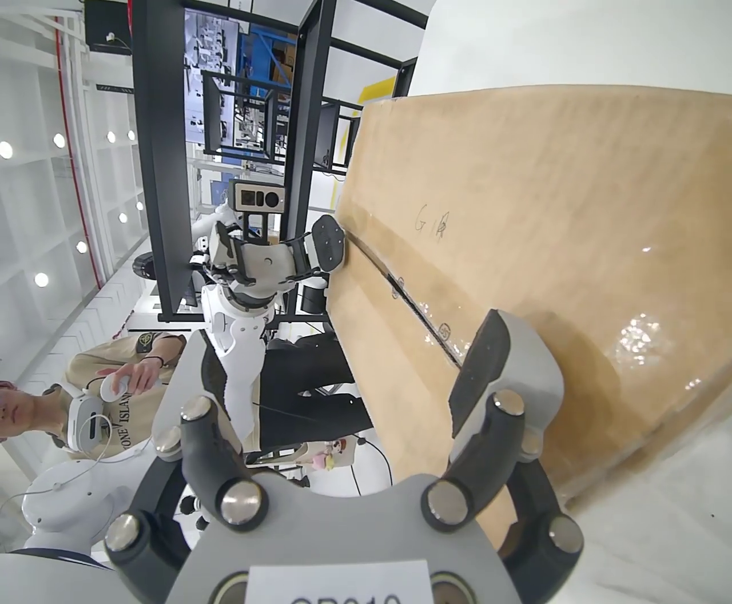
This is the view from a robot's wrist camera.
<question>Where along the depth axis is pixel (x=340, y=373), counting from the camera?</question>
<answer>~890 millimetres</answer>
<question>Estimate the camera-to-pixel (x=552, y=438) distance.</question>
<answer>~92 millimetres</answer>
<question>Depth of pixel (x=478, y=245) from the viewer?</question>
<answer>~124 millimetres</answer>
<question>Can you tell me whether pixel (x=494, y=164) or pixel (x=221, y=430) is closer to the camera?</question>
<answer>pixel (x=221, y=430)</answer>
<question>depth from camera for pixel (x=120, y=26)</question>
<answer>~2363 millimetres</answer>
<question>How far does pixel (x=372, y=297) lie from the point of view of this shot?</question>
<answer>~234 millimetres</answer>
